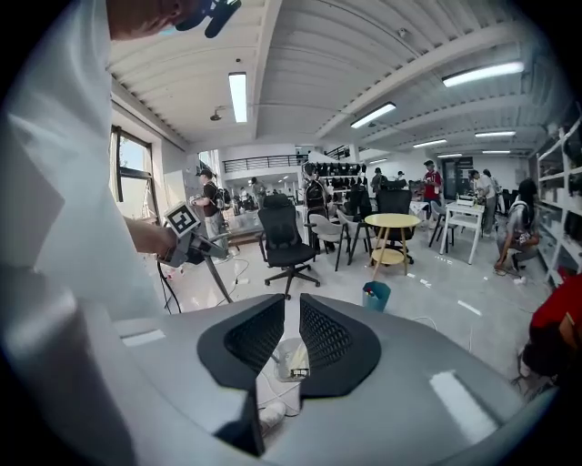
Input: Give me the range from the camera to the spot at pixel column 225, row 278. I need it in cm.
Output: 181.6 centimetres
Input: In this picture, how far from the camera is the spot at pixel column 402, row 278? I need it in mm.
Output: 1323 millimetres
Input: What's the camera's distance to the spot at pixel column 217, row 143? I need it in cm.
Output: 309.7 centimetres
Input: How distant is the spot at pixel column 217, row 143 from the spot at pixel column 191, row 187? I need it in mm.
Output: 1624 millimetres
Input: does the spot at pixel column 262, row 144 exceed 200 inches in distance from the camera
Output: no
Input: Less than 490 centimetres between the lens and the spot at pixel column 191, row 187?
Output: yes
